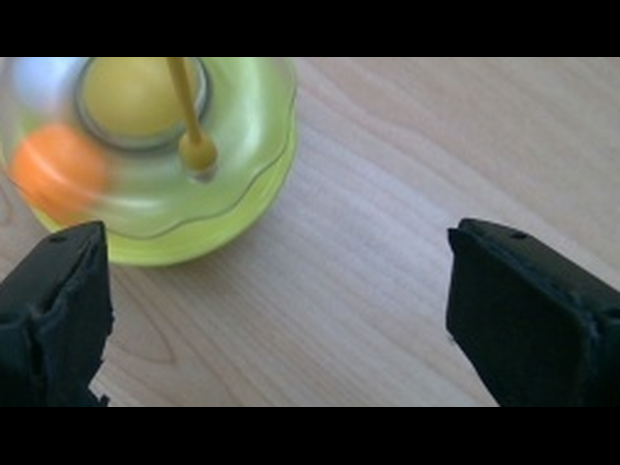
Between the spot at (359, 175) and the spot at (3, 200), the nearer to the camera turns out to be the spot at (3, 200).
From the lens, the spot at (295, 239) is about 195 millimeters away.
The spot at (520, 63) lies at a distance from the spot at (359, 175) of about 92 millimeters.
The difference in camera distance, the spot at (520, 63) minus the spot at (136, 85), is 103 millimeters.
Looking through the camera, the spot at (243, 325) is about 183 millimeters away.
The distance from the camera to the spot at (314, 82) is 216 millimeters.
